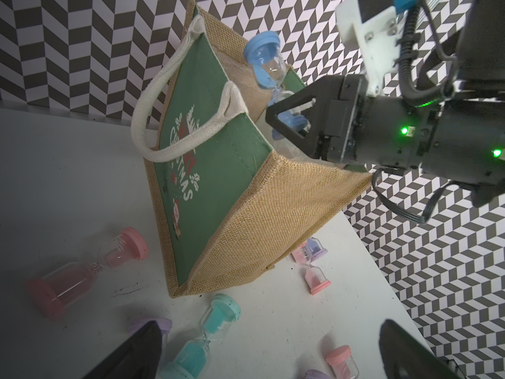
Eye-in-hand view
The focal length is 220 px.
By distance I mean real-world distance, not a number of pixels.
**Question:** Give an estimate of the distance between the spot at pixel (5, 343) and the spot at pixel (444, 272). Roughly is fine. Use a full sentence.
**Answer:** The spot at pixel (444, 272) lies at a distance from the spot at pixel (5, 343) of about 80 cm.

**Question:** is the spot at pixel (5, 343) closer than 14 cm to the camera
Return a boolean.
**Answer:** False

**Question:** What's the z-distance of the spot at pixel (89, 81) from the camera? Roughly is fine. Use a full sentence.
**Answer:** The spot at pixel (89, 81) has a depth from the camera of 35 cm.

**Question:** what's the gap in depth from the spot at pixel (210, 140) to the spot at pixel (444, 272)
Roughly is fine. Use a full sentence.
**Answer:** In this image, the spot at pixel (444, 272) is behind the spot at pixel (210, 140) by roughly 34 cm.

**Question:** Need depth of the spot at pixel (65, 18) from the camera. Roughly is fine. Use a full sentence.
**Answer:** The spot at pixel (65, 18) has a depth from the camera of 29 cm.

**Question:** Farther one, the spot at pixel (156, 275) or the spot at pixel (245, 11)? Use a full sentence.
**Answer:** Between the spot at pixel (156, 275) and the spot at pixel (245, 11), the greater distance from the camera belongs to the spot at pixel (245, 11).

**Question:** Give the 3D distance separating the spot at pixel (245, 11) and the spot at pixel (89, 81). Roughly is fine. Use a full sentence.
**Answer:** The spot at pixel (245, 11) and the spot at pixel (89, 81) are 28 cm apart.

